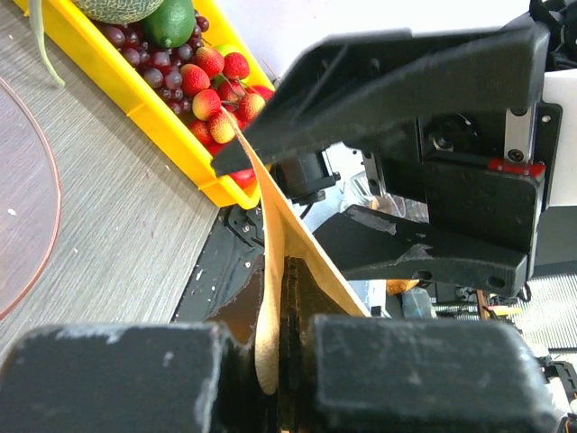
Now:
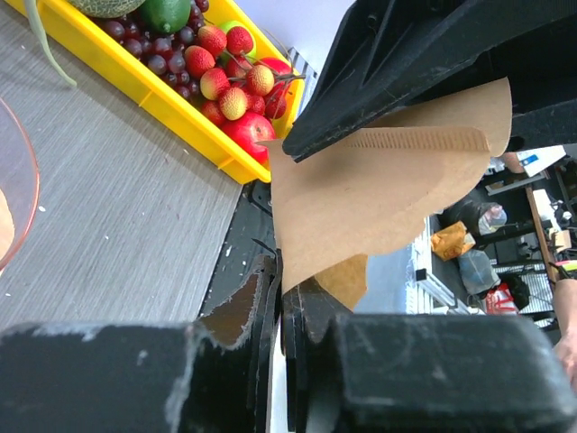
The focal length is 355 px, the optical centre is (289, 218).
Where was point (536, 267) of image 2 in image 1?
[470, 309]
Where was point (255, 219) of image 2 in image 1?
[228, 244]
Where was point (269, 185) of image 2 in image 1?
[247, 211]
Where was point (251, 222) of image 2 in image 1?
[224, 246]
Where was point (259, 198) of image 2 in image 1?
[234, 223]
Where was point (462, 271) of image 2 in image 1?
[405, 307]
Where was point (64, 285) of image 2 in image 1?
[22, 300]
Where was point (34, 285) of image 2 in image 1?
out of view
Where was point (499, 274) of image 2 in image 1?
[437, 312]
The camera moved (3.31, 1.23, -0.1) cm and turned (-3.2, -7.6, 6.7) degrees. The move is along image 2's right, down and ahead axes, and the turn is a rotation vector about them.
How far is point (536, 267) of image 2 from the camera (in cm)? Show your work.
Same point in image 1: (470, 309)
Lens distortion: small
Without the rotation = (470, 309) rotated by (3.2, 7.6, -6.7) degrees = (541, 269)
Shift in x = 541 - 536 = 5 px, too small to triangulate
Estimated depth ≈ 334.9 cm
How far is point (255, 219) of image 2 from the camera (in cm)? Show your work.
Same point in image 1: (228, 244)
Lens distortion: small
Without the rotation = (228, 244) rotated by (3.2, 7.6, -6.7) degrees = (278, 228)
Shift in x = 278 - 255 = 23 px
Pixels from centre = 278 - 289 = -11 px
Depth = (focal length * move right - pixels from centre * move ahead) / shift = (355 * 3.31 - (-11) * (-0.1)) / 23 = (1175.05 - 1.1) / 23 = 1173.95 / 23 = 51.0 cm
